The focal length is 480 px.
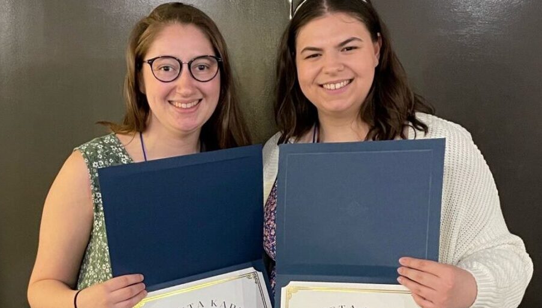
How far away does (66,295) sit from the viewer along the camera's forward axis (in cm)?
108

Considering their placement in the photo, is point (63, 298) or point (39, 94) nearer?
point (63, 298)

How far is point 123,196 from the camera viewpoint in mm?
936

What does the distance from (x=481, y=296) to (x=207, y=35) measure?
891 mm

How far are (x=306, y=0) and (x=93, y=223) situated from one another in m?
0.81

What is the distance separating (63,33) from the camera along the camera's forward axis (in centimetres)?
161

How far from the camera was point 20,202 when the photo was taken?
169 centimetres

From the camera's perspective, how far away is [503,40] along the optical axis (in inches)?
62.9

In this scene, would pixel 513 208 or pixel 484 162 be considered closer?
pixel 484 162

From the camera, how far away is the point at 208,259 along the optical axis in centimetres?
102

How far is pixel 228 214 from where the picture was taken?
3.39 ft

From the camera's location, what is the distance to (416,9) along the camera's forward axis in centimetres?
159

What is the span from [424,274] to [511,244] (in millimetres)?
327

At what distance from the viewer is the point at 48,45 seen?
1.62 metres

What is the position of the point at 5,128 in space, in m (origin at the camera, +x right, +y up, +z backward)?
(-0.92, 0.09, -1.65)

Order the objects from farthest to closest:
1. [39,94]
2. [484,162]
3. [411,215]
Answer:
1. [39,94]
2. [484,162]
3. [411,215]

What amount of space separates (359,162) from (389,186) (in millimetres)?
75

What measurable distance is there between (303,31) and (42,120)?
38.5 inches

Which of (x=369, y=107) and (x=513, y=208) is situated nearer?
(x=369, y=107)

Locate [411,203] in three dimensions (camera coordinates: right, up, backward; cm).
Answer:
(28, -10, -94)

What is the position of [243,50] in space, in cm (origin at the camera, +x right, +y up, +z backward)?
(-10, 36, -165)

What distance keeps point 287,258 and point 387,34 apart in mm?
688

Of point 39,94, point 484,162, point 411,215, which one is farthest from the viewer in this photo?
point 39,94
